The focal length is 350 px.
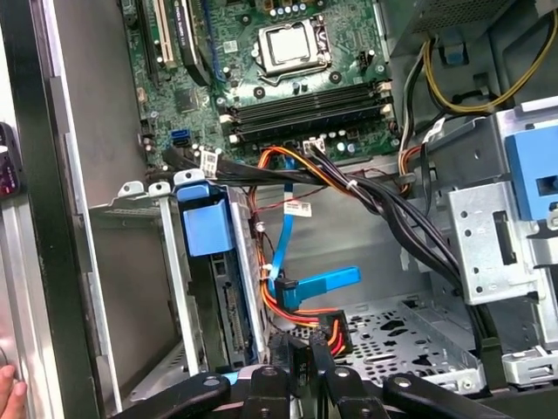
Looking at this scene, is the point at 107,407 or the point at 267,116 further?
the point at 267,116

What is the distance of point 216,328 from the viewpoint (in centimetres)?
19.4

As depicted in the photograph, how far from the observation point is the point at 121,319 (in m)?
0.237

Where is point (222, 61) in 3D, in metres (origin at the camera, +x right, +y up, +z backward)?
(-0.054, 0.149, -0.336)

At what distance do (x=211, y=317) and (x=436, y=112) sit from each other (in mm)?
286

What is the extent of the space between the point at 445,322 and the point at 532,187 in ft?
0.479

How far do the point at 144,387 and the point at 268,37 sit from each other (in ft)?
1.013

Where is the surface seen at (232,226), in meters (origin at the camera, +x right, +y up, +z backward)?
(-0.027, -0.007, -0.205)

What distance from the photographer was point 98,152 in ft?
0.819

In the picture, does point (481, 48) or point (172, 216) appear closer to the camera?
point (172, 216)

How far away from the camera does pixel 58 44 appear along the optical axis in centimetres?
18.7

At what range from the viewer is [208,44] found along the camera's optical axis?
12.24 inches

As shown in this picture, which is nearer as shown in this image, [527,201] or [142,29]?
[527,201]

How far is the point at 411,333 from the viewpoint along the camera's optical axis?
0.265 meters

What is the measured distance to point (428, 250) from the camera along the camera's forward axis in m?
0.220

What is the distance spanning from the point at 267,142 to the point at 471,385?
246 mm

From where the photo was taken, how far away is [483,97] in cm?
33.2

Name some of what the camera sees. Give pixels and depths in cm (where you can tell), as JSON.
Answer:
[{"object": "blue data cable", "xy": [283, 245]}, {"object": "drive cage", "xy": [140, 227], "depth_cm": 30.4}]
